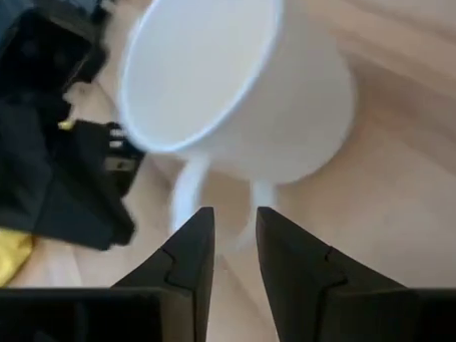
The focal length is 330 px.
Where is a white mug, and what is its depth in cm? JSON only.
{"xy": [237, 127], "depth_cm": 11.9}
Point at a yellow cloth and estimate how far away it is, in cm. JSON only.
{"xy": [3, 246], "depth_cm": 38.5}
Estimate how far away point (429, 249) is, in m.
0.135
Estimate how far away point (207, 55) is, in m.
0.141
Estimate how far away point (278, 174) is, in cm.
16.7
